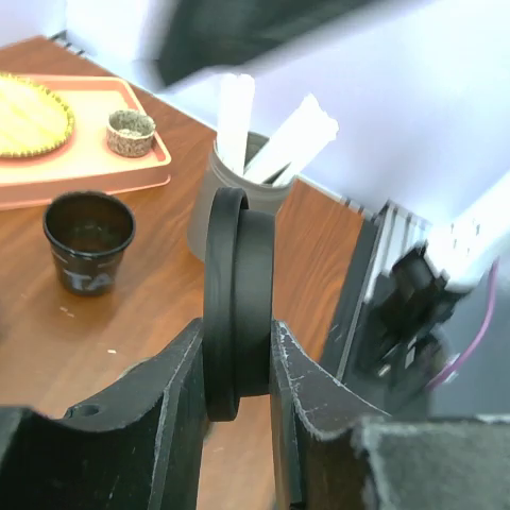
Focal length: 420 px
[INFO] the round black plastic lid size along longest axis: 0.078 meters
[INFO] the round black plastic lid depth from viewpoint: 0.130 meters
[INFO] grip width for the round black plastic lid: 0.021 meters
